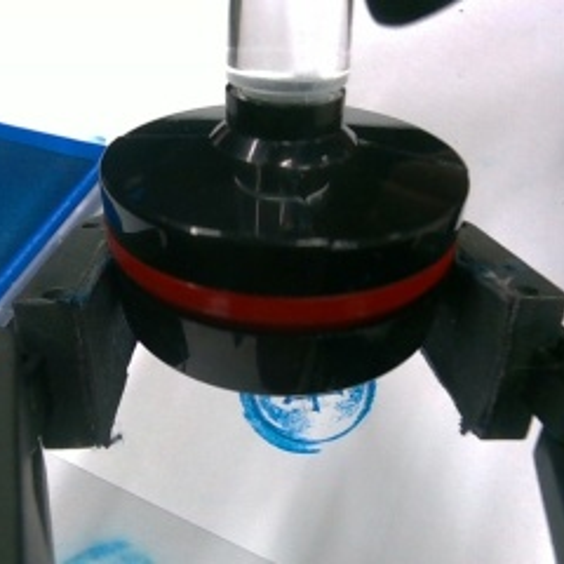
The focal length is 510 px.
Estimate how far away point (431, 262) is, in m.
0.071
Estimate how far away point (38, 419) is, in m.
0.074
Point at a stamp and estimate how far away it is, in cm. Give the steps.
Location: (297, 421)
Edges: (253, 426), (365, 414)
Apparent span = √((365 - 253)² + (426 - 414)²) = 113 px
Actual span ≈ 3.4 cm
Depth = focal length × actual span / apparent span = 510 × 3.4 / 113 = 15.3 cm
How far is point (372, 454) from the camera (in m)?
0.148
